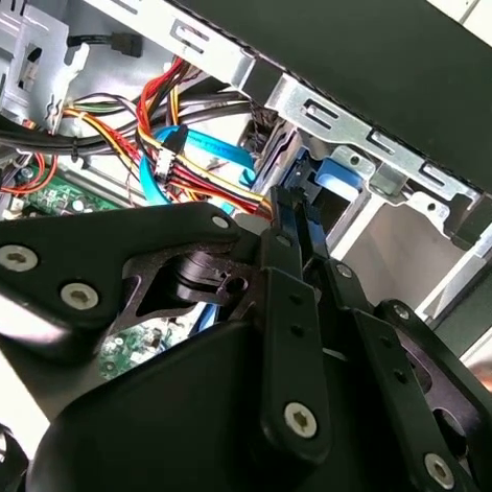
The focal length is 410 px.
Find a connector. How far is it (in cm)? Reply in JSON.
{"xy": [129, 44], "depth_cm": 27.6}
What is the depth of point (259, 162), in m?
0.230
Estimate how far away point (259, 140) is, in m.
0.262
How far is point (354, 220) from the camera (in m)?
0.168
